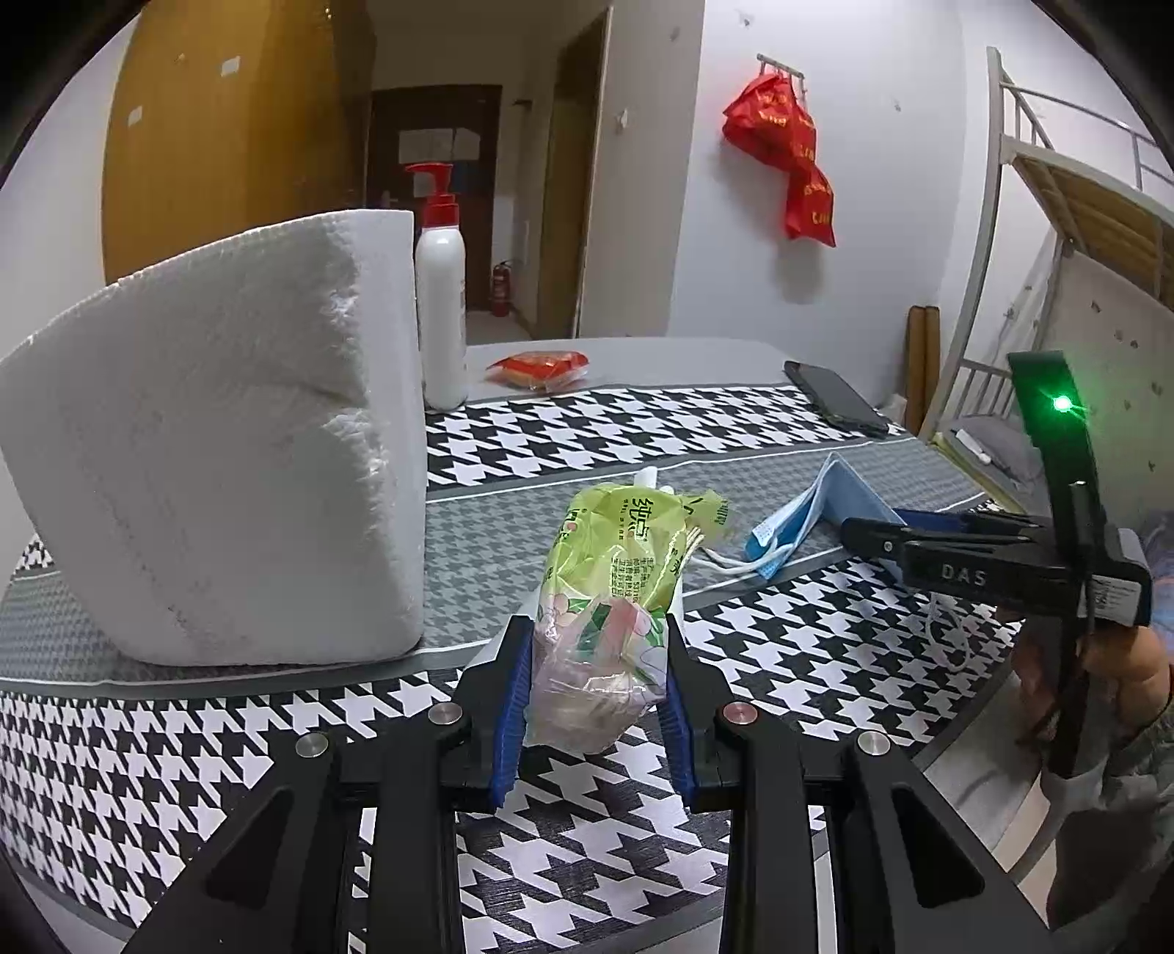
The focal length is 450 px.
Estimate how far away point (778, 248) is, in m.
1.261
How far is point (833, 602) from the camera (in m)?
0.212
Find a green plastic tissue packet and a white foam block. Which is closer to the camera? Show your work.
Green plastic tissue packet: pixel (621, 548), depth ~ 11.5 cm
White foam block: pixel (213, 432), depth ~ 9.1 cm
Depths: 9.1 < 11.5
Answer: white foam block
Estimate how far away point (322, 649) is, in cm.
15.2
